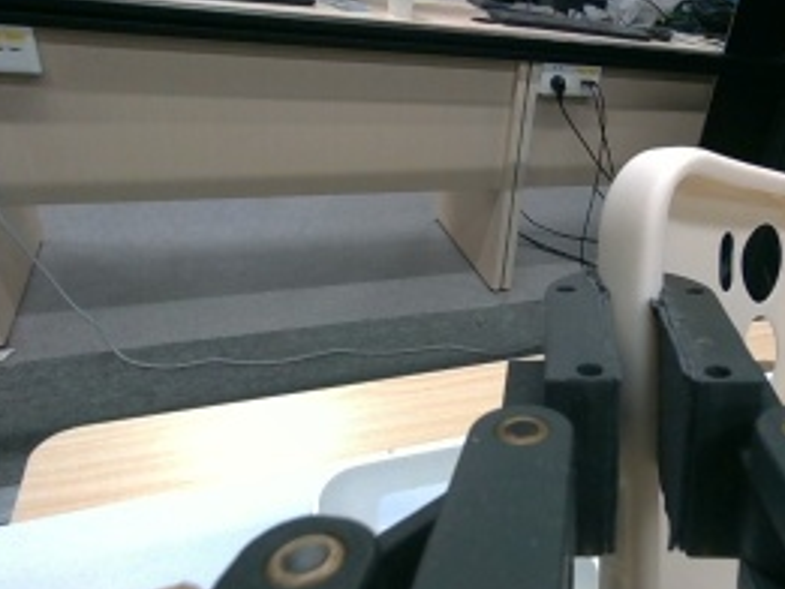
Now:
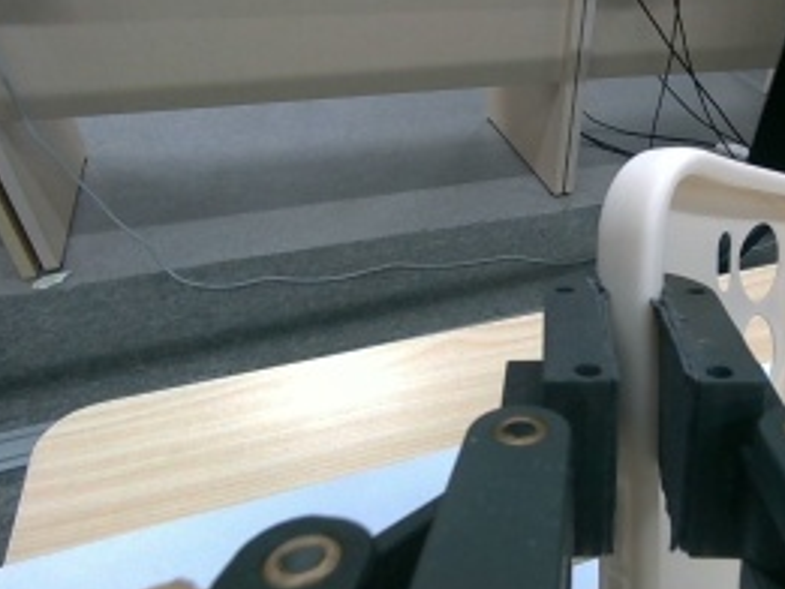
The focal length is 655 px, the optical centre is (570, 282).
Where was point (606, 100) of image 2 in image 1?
[542, 206]
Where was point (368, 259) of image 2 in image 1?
[311, 345]
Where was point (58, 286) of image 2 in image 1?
[0, 363]
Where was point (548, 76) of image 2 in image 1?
[489, 184]
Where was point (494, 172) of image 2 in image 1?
[438, 268]
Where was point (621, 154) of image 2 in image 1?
[554, 253]
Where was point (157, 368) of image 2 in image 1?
hidden
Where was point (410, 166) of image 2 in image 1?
[359, 260]
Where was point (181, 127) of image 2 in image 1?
[140, 217]
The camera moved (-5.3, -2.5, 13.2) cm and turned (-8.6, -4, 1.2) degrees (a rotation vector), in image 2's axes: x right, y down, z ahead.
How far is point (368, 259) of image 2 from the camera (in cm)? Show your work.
Match in image 1: (311, 345)
Lens distortion: small
Corrected for the turn = (311, 345) rotated by (8.6, 4, -1.2) degrees = (364, 251)
Shift in y = 251 - 259 = -8 px, too small to triangulate
Depth ≈ 146.1 cm
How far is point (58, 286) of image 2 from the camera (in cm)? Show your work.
Match in image 1: (0, 363)
Lens distortion: small
Corrected for the turn = (0, 363) rotated by (8.6, 4, -1.2) degrees = (81, 273)
Shift in x = 81 - 58 = 23 px
Pixels from centre = 81 - 570 = -489 px
Depth = (focal length · move right - pixels from centre · move ahead) / shift = (655 · (-5.3) - (-489) · 13.2) / 23 = (-3471.5 - (-6454.8)) / 23 = 2983.3 / 23 = 129.7 cm
